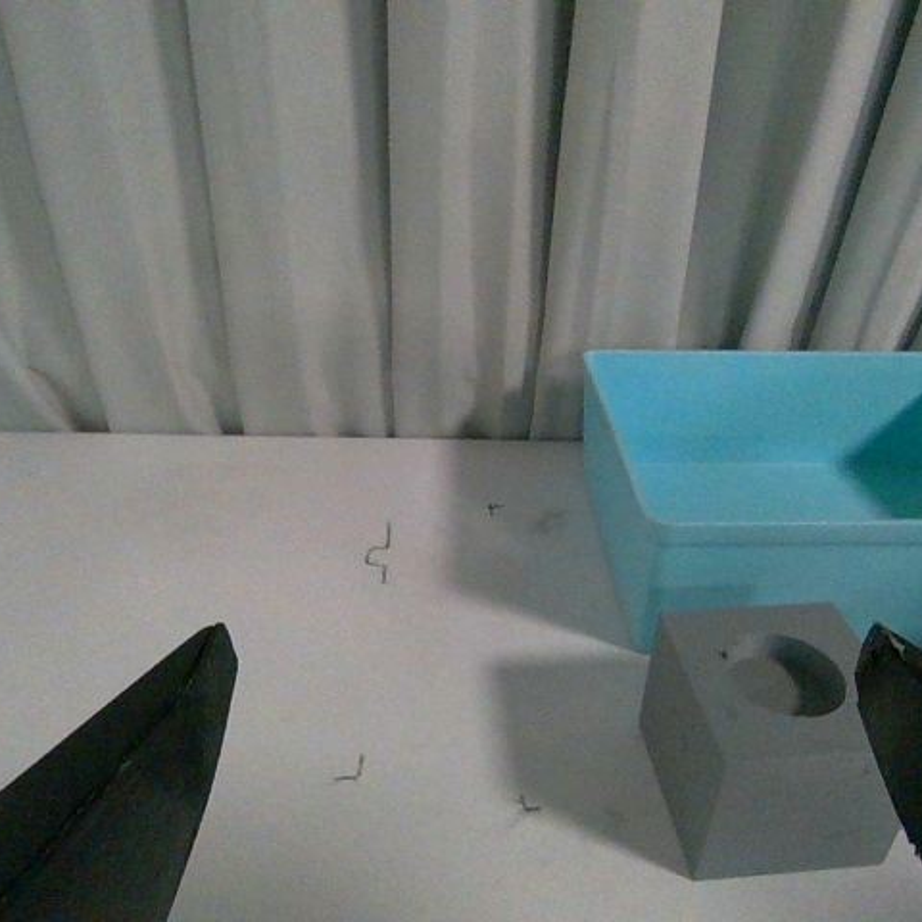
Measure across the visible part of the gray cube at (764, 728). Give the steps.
Physical size ≈ 11.7 cm
Edges: (753, 607), (778, 871)
Apparent size = √((778 − 753)² + (871 − 607)²) = 265 px
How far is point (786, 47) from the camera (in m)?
0.520
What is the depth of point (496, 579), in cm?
52.0
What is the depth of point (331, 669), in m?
0.449
